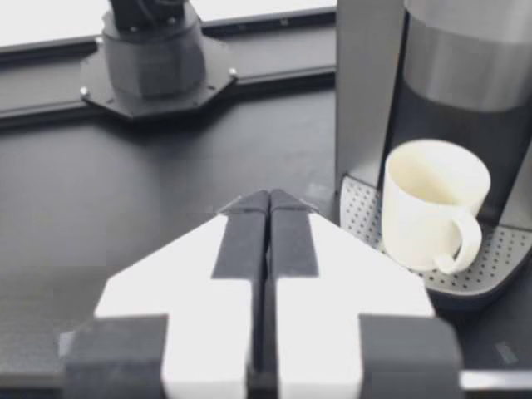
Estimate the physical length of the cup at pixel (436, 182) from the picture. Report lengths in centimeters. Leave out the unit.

11.1

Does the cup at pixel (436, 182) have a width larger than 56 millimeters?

yes

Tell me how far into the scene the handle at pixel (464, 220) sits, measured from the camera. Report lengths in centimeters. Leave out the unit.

39.1

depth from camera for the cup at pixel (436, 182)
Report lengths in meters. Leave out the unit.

0.463

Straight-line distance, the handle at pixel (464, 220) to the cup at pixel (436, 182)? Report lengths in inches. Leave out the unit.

3.1

